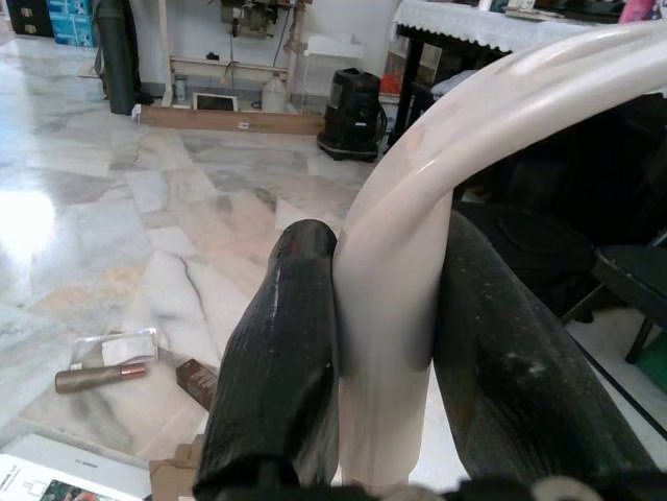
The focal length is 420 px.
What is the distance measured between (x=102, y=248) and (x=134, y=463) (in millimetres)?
684

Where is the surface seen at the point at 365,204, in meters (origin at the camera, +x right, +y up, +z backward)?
(0.005, 0.006, -0.067)

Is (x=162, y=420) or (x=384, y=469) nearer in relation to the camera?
(x=384, y=469)

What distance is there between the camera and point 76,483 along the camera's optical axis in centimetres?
63.8

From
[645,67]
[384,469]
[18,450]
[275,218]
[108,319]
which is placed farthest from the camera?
[275,218]

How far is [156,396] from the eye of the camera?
820 mm

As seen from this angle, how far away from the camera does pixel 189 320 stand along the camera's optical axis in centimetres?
100.1

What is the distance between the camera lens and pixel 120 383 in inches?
32.79

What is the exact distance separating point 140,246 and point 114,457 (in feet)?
2.143

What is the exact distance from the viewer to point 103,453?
711 mm

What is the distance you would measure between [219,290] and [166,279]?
0.147 metres

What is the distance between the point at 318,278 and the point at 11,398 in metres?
0.966

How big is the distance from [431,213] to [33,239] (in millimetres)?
1405

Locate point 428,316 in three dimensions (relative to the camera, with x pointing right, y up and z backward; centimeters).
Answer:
(1.7, -1.3, -7.4)

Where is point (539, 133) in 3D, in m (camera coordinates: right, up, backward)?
(0.031, 0.017, -0.063)

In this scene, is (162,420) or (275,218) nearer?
(162,420)

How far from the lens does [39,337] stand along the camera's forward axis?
0.898m

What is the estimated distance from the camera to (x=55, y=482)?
25.00 inches

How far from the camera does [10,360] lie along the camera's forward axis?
33.09 inches

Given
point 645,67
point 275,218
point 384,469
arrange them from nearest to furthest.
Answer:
point 645,67
point 384,469
point 275,218

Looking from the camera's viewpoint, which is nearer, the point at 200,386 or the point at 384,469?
the point at 384,469

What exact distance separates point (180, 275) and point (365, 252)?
1160 millimetres

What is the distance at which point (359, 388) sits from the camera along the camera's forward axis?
8.3 cm
